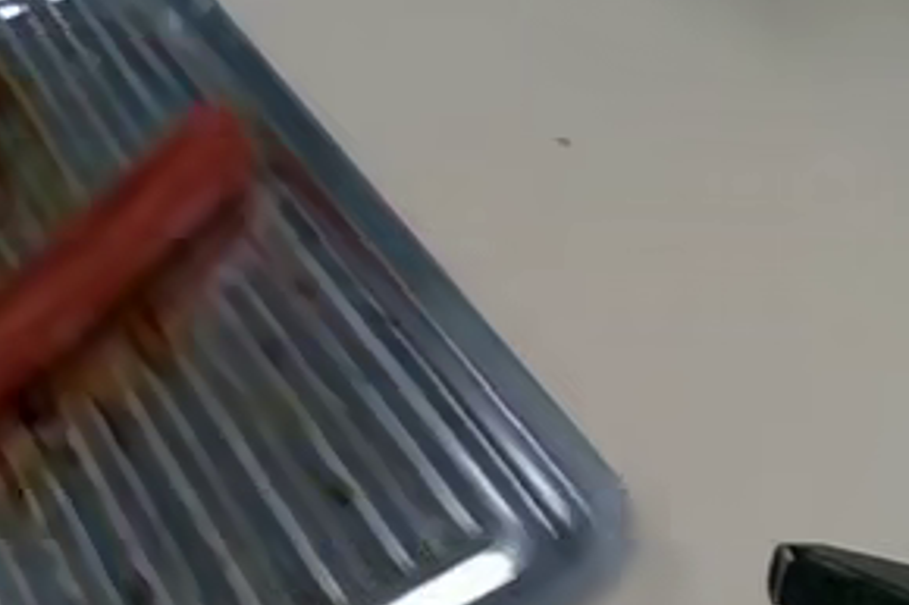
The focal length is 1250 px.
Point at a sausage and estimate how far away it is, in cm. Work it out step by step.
Position in the image: (170, 199)
Edge pixels: (40, 255), (102, 327)
Apparent size = √((102 - 40)² + (327 - 255)²) = 95 px
Actual size ≈ 1.7 cm
Distance from the camera = focal length × actual size / apparent size = 1250 × 1.7 / 95 = 22.4 cm
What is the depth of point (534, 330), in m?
0.244
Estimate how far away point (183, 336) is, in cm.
23.9
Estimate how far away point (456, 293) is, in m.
0.241
